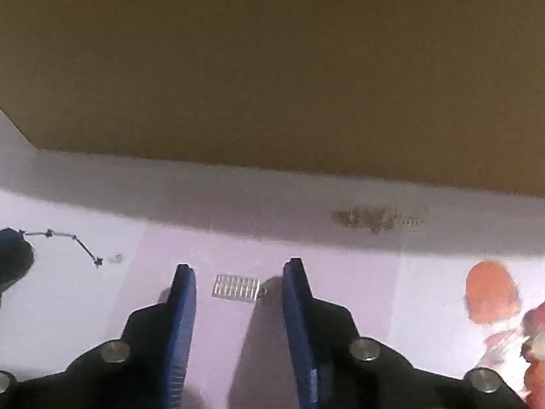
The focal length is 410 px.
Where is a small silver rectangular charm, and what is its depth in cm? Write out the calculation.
Location: (237, 287)
Opposite edges: (213, 285), (264, 292)
Span in pixels = sqrt((264 - 213)**2 + (292 - 285)**2) = 51 px
Real span ~ 1.7 cm
Depth = focal length * real span / span in pixels = 410 * 1.7 / 51 = 13.7 cm
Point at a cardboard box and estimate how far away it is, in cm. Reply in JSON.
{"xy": [339, 6], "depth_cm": 8.2}
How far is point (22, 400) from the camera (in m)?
0.064
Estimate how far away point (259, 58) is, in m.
0.104
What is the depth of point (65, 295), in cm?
14.3
